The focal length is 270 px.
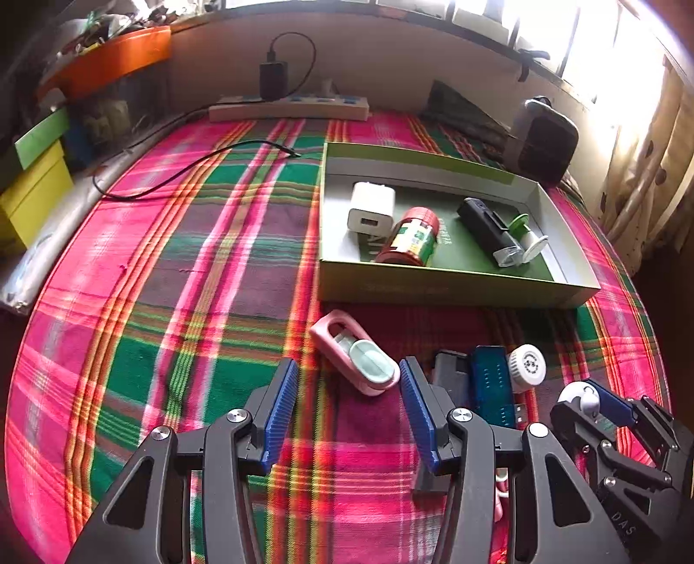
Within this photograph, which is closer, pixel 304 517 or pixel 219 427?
pixel 219 427

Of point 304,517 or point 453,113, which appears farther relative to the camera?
point 453,113

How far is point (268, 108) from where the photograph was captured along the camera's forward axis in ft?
1.067

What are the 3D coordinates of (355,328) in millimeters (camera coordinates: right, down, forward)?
(4, 17, 131)

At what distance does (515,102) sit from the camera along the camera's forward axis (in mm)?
360

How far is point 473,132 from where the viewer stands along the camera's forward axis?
0.392 metres

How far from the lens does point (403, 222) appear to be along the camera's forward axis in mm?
164

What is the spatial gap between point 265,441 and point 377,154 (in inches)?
9.31

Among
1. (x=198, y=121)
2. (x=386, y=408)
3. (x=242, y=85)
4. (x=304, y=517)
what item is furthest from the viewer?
(x=242, y=85)

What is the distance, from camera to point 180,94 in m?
0.352

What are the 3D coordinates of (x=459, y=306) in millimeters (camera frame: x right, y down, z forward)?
(75, 8, 167)

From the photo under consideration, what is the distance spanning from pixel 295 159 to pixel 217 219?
115 millimetres

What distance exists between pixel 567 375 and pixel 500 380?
0.085 m

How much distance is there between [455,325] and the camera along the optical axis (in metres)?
0.160

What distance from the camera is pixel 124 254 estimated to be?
6.41 inches

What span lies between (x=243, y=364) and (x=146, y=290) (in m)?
0.094

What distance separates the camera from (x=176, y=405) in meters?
0.112

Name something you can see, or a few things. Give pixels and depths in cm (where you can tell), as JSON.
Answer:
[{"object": "green spool", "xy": [527, 237], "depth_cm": 18.8}, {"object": "shallow green box", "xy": [456, 291], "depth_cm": 15.1}, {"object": "red-lidded jar", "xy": [410, 237], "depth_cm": 15.0}, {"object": "orange tray", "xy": [113, 61]}, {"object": "loose black cable", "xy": [195, 165]}, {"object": "white charger", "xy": [371, 208], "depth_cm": 17.8}]
